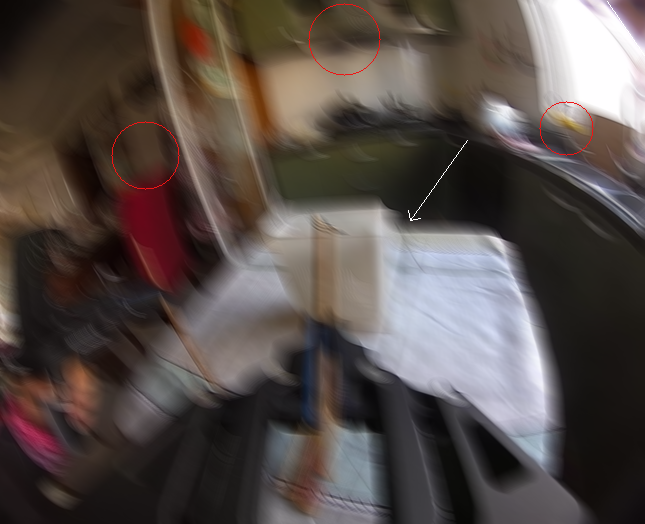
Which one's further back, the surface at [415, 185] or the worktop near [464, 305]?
the surface at [415, 185]
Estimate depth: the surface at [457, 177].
1.35 m
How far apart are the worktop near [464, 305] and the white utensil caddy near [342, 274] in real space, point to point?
0.20 m
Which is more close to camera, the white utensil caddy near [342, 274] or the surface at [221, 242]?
the white utensil caddy near [342, 274]
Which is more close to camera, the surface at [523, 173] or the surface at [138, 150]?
the surface at [523, 173]
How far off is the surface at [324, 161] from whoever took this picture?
1.67 m
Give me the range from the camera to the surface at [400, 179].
1.70 m
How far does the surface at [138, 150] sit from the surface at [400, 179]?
2.86 m
